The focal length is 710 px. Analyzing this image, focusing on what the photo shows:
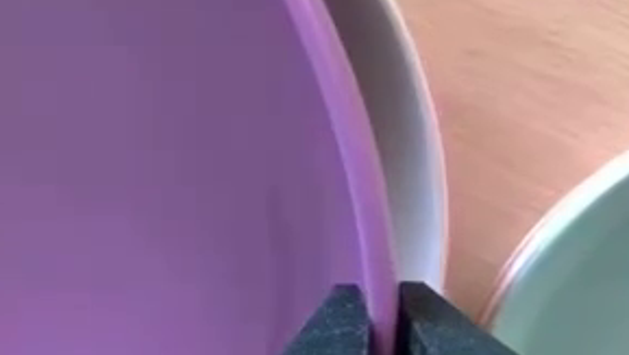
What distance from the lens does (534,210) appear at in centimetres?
19.5

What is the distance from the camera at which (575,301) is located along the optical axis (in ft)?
0.564

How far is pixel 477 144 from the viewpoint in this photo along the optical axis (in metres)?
0.197

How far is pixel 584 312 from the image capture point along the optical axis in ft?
0.567

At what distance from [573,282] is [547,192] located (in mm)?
32

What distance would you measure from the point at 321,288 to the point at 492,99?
104 millimetres

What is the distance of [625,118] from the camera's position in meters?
0.190

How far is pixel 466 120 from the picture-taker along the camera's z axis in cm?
19.7

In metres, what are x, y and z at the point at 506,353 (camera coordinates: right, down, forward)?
(0.022, 0.020, 0.079)

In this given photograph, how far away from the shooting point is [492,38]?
0.639 ft

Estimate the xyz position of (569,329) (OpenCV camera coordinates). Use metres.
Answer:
(0.063, 0.038, 0.174)

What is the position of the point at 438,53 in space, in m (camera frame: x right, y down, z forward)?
(0.034, -0.034, 0.198)

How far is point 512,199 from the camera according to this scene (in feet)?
0.644

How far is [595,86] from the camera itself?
19.1 centimetres
